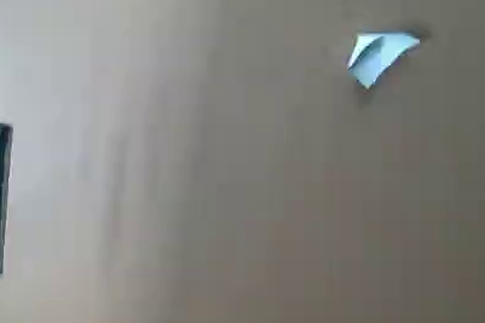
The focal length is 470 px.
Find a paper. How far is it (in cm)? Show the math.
Pixel: (376, 50)
Edge pixels: (364, 33), (391, 63)
Span in the image = √((391 - 364)² + (63 - 33)²) = 40 px
True span ≈ 4.5 cm
Depth = focal length · true span / span in the image = 470 · 4.5 / 40 = 52.9 cm
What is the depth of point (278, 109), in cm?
54.1
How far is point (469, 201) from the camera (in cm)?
55.5
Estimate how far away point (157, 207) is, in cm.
59.0
